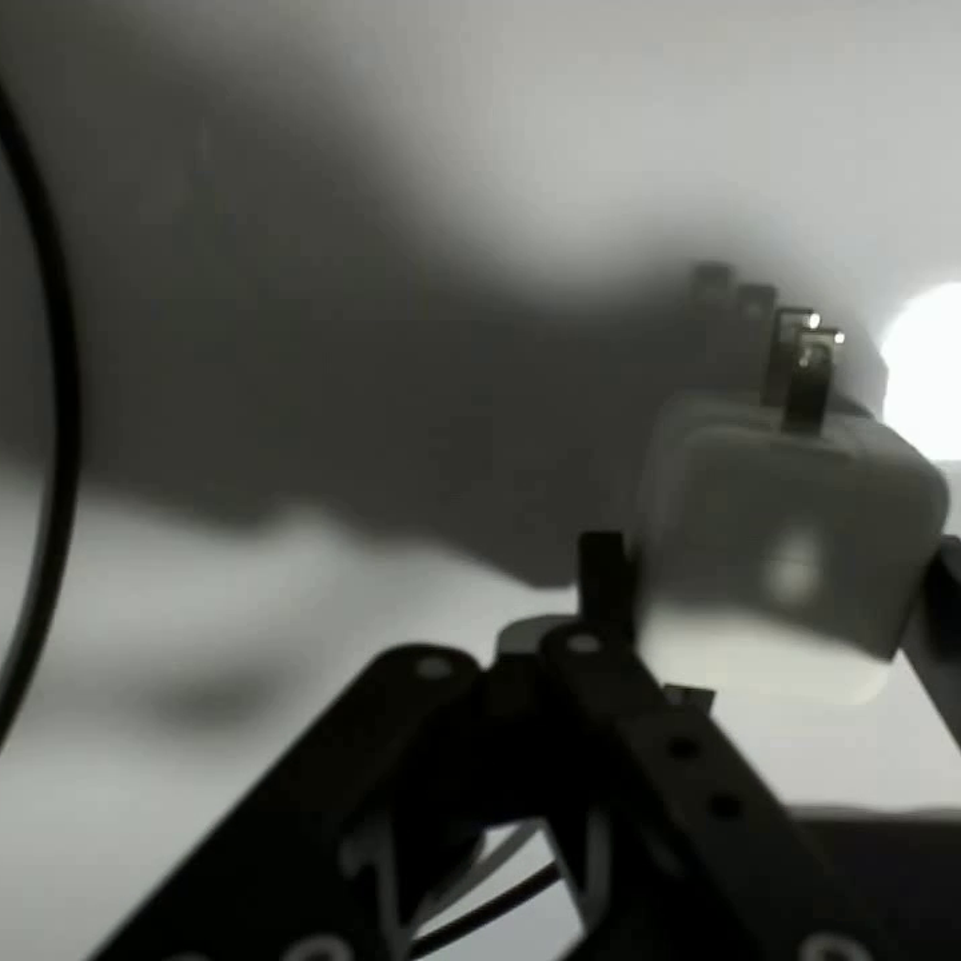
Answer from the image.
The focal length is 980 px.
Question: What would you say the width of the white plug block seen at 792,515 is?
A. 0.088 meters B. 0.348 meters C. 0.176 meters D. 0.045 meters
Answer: D. 0.045 meters

